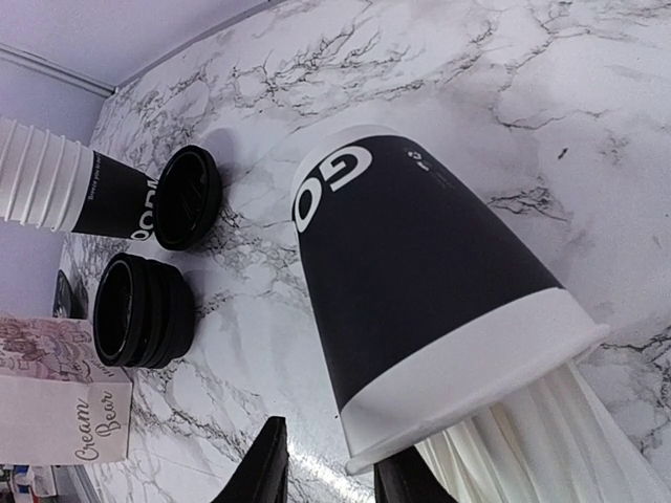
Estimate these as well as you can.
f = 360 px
Prompt: From this vantage point, how far off is the point at (371,187), in cm? A rough figure will do. Say it as you would aloud.
Response: eleven centimetres

Prompt: The point at (416,303) or the point at (102,97): which one is farther away from the camera?
Response: the point at (102,97)

Prompt: From the camera, how far is the point at (88,77), in cm? A rough figure will do. Say it as you would aloud.
Response: sixty-nine centimetres

